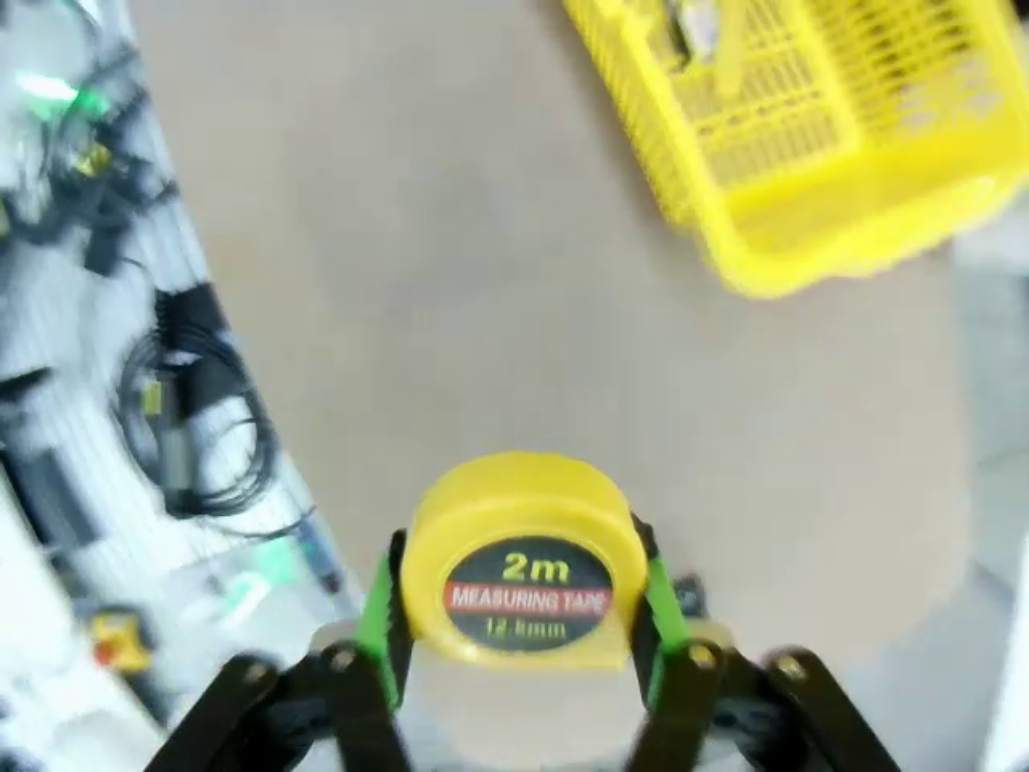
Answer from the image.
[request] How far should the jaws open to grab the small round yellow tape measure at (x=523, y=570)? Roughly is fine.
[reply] Somewhere near 5 centimeters.
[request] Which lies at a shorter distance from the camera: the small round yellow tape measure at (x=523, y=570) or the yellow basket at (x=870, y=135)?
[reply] Should be the small round yellow tape measure.
